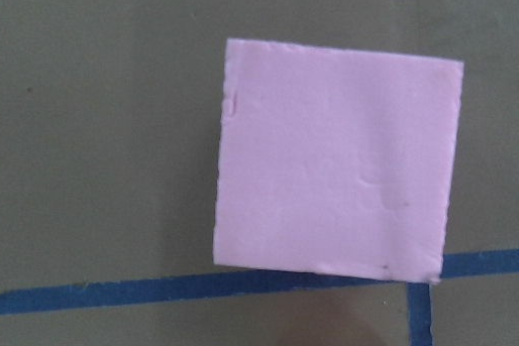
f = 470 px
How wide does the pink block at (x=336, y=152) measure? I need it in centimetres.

6.1

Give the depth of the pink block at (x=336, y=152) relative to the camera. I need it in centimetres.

12.2

